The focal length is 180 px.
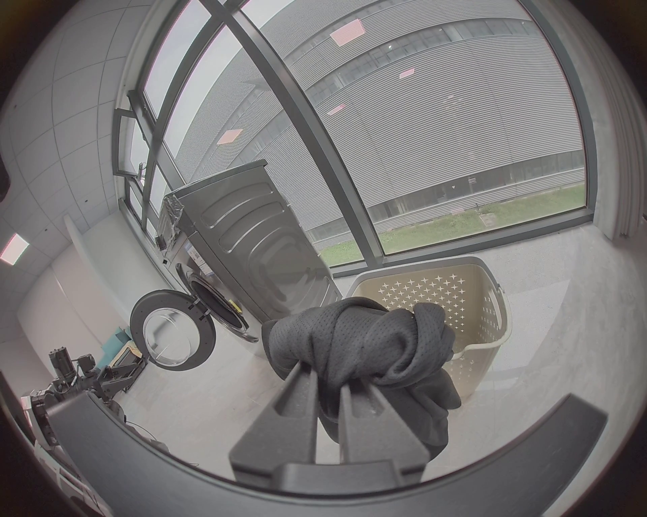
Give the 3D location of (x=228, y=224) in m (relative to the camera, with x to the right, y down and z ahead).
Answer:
(-0.269, -0.095, 0.452)

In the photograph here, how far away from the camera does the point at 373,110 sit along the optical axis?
0.650 meters

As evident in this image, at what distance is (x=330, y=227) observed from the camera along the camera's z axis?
3.685 ft

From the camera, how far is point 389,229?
99.1 centimetres

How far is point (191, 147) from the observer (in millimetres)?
1125

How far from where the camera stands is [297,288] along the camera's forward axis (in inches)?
24.33

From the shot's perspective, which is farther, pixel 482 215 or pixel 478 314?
pixel 482 215

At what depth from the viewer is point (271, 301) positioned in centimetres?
52.1

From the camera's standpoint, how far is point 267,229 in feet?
1.844

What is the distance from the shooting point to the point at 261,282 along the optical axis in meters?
0.508

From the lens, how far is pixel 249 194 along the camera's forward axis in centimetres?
52.7

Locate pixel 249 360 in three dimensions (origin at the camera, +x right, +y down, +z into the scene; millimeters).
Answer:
(-466, 640, 945)

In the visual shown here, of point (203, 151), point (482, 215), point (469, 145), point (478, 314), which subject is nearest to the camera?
point (478, 314)

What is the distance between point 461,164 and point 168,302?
1530 mm

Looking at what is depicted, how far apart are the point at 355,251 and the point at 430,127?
0.835 metres

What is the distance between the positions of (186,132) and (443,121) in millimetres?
1821

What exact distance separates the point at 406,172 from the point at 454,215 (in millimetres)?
349

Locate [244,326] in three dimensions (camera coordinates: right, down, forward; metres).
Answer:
(-0.302, 0.261, 0.602)

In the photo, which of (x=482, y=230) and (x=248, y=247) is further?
(x=482, y=230)

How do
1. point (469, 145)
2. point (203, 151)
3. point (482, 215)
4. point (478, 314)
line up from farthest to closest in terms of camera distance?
point (203, 151) → point (482, 215) → point (469, 145) → point (478, 314)

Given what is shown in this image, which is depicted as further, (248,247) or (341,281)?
(341,281)

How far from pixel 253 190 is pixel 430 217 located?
2.875 ft

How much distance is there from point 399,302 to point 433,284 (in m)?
0.130
